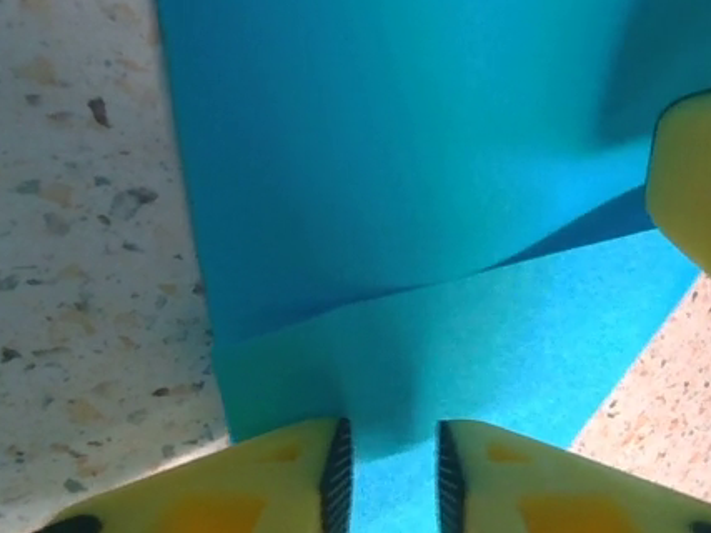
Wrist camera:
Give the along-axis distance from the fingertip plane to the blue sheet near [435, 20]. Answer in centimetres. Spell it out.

three centimetres

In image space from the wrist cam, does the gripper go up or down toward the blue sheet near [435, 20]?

up

